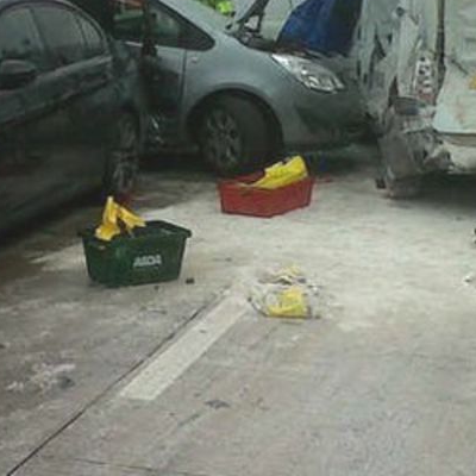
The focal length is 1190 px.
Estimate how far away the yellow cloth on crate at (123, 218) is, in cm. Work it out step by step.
Opposite edges: (106, 198), (145, 225)
Physical size ≈ 25.5 cm
Apparent size = sqrt((145 - 106)^2 + (225 - 198)^2) = 47 px
Distance = focal length * physical size / apparent size = 1190 * 25.5 / 47 = 645.6 cm
